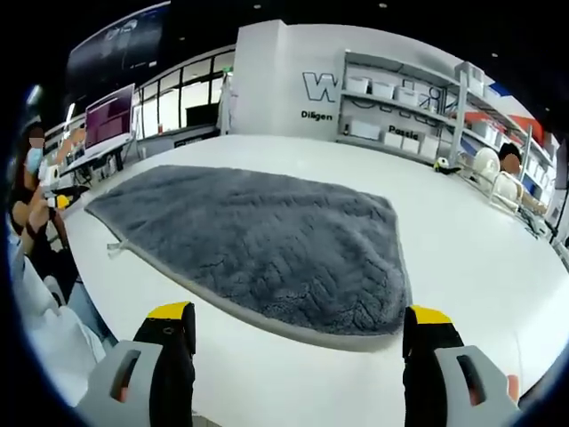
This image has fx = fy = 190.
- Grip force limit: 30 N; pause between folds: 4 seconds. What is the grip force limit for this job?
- The grip force limit is 30 N.
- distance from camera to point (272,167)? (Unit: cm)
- about 49.7 cm
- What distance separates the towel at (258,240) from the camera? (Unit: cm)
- about 21.9 cm
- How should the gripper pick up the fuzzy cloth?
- Pinch an edge or corner gently.
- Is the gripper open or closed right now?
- The gripper is open, with its two fingers spread well apart.
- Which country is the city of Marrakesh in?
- Marrakesh is in Morocco.
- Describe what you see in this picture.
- A dark grey fuzzy cloth lies spread out on a white table between two yellow-tipped gripper fingers, with shelves of white bins and a person off to the left in the background.
